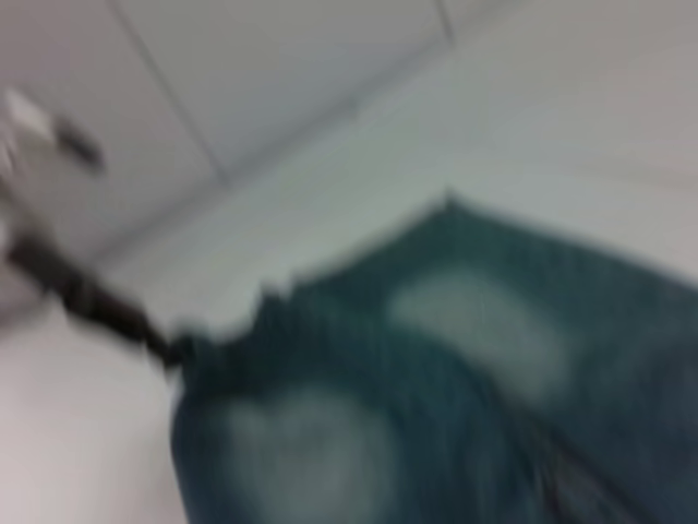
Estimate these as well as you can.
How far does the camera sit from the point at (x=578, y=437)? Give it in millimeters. 345 millimeters
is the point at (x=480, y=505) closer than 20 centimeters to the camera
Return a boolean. false
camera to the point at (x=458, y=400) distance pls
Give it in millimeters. 399 millimeters
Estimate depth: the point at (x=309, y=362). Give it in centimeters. 49.1 centimeters
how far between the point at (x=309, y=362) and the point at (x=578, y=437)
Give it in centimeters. 21.0 centimeters
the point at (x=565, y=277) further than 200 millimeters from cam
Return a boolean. true
